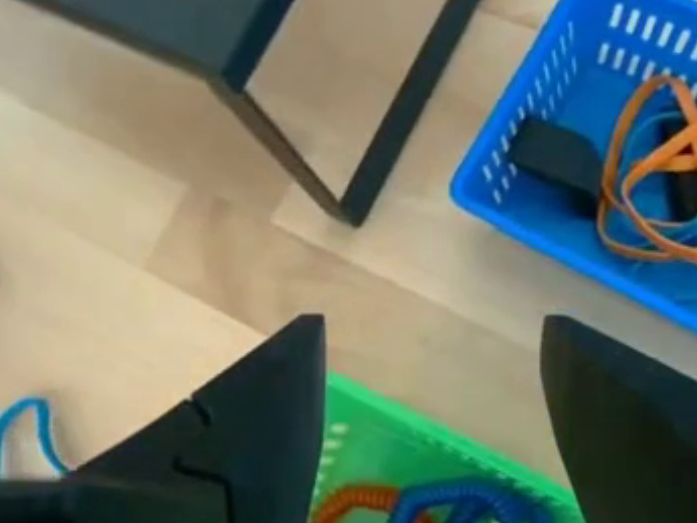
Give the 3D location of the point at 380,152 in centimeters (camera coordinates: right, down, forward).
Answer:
(1.6, -5.2, 31.0)

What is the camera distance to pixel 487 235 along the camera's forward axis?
292 millimetres

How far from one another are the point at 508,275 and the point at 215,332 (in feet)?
0.448

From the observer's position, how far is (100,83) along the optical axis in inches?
14.01

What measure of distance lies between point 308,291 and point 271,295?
0.017 metres

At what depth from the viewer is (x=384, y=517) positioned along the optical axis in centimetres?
27.2

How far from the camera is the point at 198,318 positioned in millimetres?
313

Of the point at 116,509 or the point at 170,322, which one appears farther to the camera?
the point at 170,322

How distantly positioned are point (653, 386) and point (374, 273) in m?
0.224

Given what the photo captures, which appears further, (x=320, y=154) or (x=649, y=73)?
(x=320, y=154)

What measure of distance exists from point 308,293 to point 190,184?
8.4 cm

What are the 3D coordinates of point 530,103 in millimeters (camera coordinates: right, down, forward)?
(74, -64, 260)

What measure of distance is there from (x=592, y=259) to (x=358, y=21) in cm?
16.7

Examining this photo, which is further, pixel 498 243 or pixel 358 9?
pixel 358 9

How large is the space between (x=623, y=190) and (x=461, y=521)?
14.7 centimetres

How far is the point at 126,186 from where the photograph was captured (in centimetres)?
33.8

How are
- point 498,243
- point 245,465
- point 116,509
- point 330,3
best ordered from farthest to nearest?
point 330,3 > point 498,243 > point 245,465 > point 116,509

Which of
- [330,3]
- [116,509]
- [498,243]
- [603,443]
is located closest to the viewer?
[116,509]

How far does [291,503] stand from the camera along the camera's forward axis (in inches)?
3.20

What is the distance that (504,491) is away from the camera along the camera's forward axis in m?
0.255

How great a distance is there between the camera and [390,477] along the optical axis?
0.906 feet

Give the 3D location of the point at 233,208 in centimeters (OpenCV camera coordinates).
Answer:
(-5.6, -2.6, 32.2)

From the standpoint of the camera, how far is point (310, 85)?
328 mm
